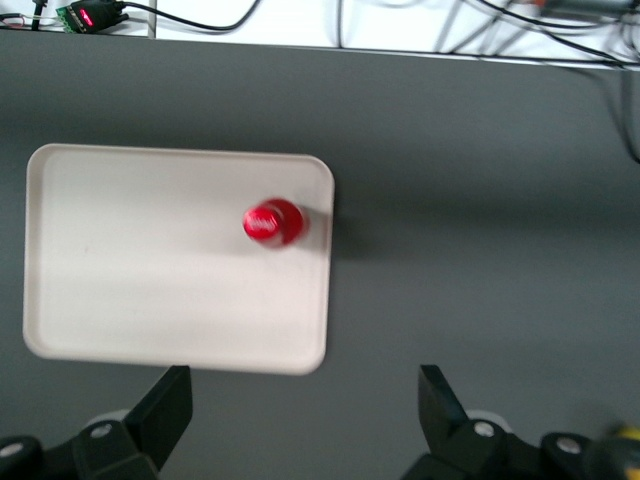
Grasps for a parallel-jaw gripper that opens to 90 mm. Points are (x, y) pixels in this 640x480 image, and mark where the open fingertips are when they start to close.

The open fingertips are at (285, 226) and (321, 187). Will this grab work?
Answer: No

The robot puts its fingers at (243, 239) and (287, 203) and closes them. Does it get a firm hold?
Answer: Yes

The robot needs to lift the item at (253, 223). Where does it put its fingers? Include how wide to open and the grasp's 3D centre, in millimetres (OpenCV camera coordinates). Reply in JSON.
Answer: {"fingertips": [[269, 192], [269, 258]], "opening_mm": 56, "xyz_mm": [-47, -13, 328]}

